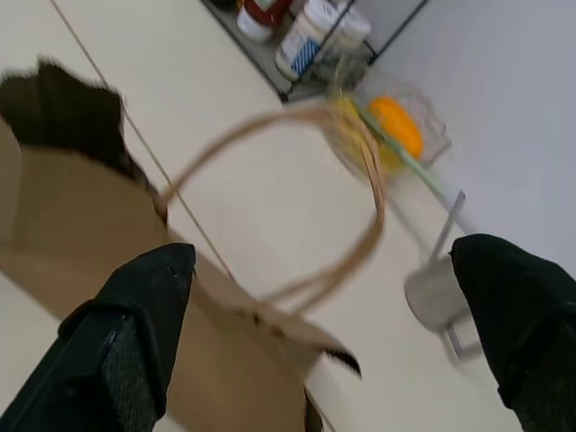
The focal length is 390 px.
Operator: Depth of point (130, 266) from the viewer?
Robot: roughly 8.1 cm
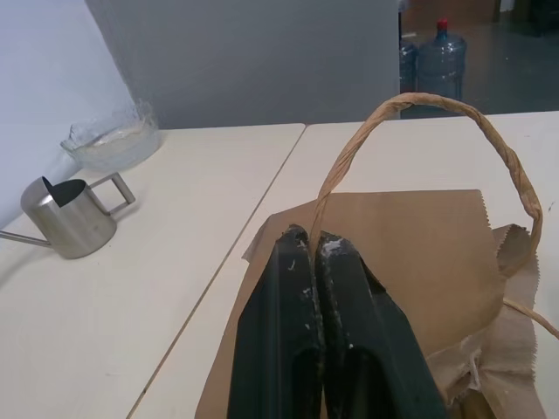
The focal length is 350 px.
Operator: Depth of point (484, 291) from the viewer?
Robot: roughly 10.7 cm
